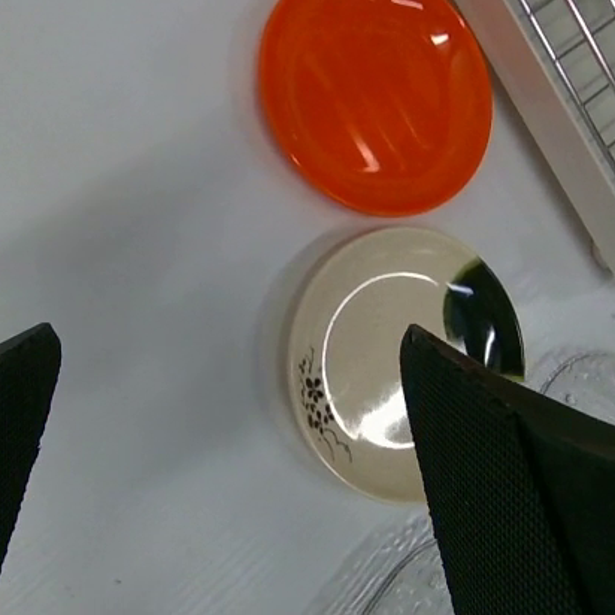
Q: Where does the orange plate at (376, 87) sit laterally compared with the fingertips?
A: Approximately 7.9 cm right.
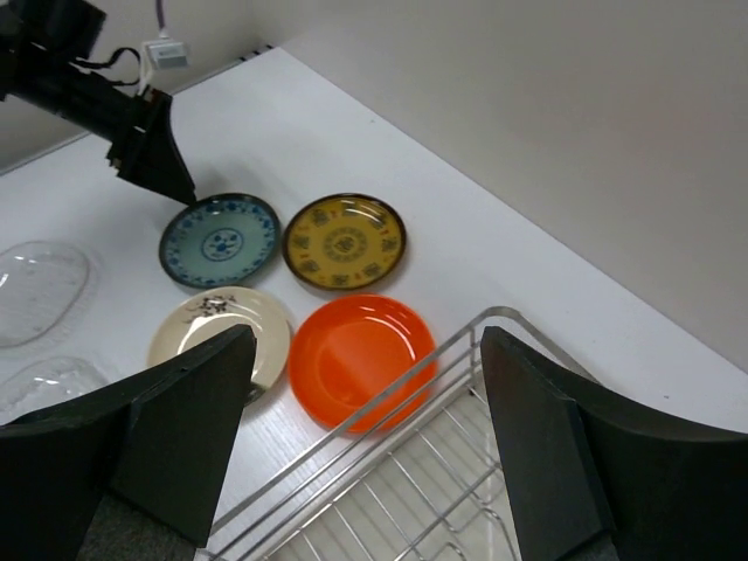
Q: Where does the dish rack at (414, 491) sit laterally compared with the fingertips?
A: Approximately 3.1 cm right.
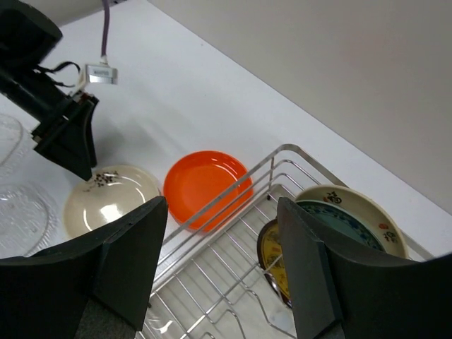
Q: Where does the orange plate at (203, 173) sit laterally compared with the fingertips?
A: Approximately 4.8 cm left.
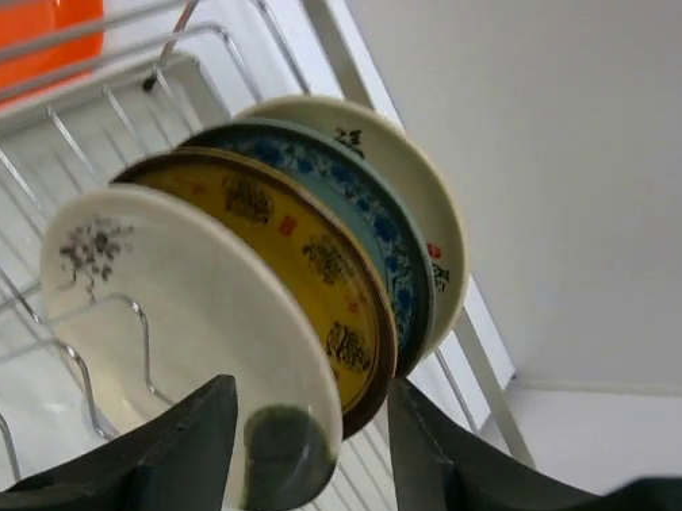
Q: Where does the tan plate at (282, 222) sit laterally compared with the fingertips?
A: Approximately 1.3 cm left.
